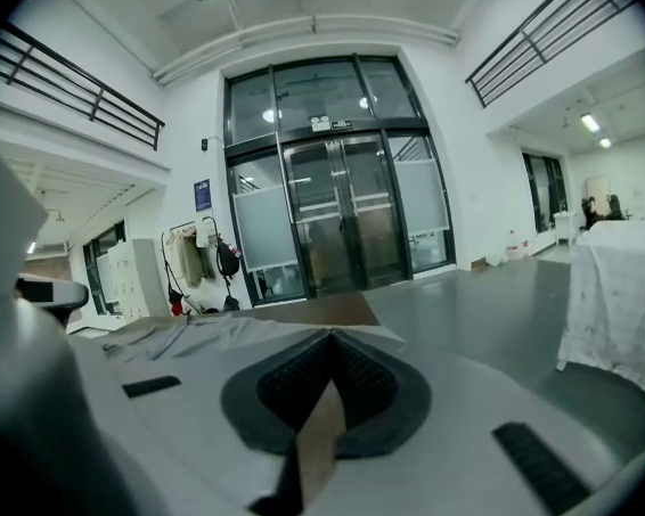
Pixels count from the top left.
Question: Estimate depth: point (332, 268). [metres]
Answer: Roughly 2.583 metres.

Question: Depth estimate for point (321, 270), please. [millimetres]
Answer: Close to 2588 millimetres.

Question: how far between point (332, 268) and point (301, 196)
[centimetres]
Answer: Around 116.6 centimetres.

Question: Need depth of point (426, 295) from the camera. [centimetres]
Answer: 190.7 centimetres or so.

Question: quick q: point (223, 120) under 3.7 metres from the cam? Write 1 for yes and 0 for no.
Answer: 1

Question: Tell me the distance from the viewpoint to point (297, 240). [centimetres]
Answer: Somewhere near 247.9 centimetres.

